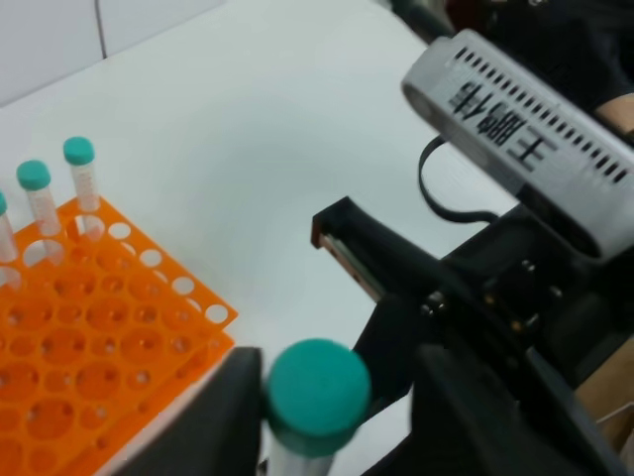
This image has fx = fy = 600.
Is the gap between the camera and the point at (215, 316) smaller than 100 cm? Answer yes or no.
Yes
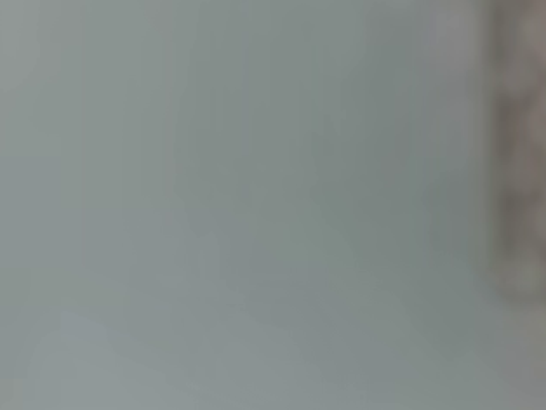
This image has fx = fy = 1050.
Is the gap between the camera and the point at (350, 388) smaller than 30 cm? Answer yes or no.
No
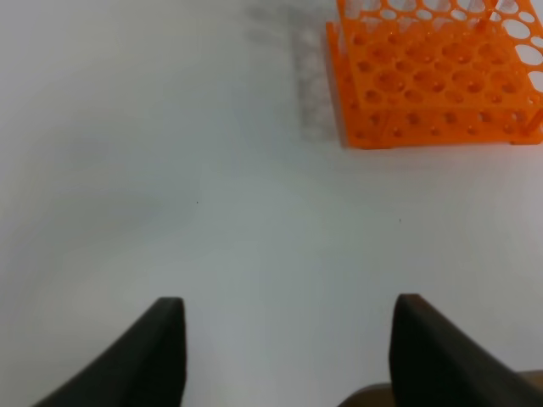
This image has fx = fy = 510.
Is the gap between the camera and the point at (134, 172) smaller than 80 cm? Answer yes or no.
Yes
